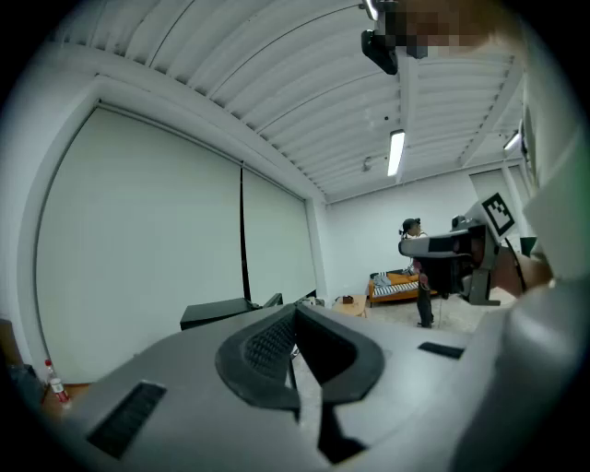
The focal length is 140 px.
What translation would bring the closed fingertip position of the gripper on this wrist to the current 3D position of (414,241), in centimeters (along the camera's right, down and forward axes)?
(16.3, -4.6, 5.3)

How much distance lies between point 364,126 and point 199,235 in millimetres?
2521

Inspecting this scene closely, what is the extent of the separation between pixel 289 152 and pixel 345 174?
4.855 ft

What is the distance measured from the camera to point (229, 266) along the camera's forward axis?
129.7 centimetres

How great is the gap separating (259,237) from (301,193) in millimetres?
1550

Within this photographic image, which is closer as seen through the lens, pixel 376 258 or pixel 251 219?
pixel 251 219

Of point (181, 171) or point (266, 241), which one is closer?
point (181, 171)

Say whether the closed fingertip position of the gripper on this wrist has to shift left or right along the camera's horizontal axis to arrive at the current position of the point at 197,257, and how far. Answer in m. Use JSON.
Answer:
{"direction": "left", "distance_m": 0.844}

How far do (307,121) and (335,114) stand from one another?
0.373 m

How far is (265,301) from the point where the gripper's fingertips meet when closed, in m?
1.686

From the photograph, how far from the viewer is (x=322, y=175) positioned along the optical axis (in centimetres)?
285.5

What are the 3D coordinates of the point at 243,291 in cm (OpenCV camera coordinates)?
(-54.6, 59.6, 137.6)

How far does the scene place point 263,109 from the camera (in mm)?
1254

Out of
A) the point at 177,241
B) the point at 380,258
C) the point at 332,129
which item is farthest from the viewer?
the point at 380,258

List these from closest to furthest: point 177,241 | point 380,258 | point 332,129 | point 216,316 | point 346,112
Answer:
point 216,316 → point 177,241 → point 346,112 → point 332,129 → point 380,258

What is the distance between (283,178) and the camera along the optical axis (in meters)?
2.242

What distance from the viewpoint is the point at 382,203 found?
3211mm

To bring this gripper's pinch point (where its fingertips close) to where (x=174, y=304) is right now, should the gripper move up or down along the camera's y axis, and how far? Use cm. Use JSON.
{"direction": "down", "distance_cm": 46.6}

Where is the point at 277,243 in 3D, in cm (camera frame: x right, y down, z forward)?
(-25.2, 11.5, 202.4)

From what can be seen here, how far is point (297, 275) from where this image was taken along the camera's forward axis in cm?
229.6

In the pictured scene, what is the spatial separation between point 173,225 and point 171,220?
0.144 ft

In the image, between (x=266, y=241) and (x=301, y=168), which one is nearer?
(x=266, y=241)

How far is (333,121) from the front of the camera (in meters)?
1.535

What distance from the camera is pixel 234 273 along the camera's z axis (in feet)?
4.374

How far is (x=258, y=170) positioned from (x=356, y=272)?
3202 mm

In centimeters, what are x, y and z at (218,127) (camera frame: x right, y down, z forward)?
(-81.6, -116.4, 115.7)

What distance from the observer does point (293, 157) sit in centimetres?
220.0
